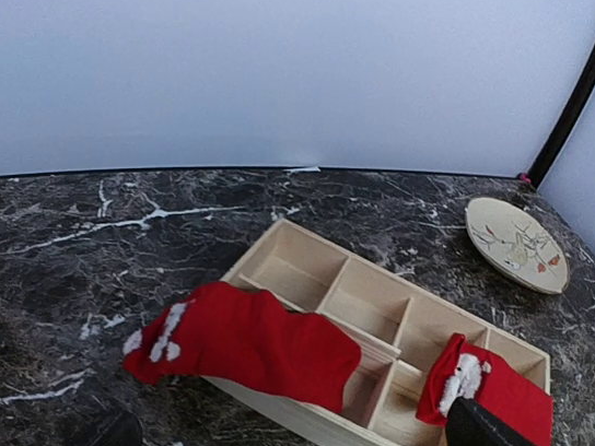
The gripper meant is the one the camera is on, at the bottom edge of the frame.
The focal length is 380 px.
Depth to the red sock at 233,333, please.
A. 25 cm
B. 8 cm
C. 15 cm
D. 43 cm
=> A. 25 cm
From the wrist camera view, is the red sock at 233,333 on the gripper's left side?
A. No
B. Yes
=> B. Yes
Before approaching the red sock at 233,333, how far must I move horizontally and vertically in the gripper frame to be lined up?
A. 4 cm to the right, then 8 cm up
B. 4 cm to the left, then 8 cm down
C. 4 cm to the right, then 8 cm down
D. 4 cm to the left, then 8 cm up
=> B. 4 cm to the left, then 8 cm down
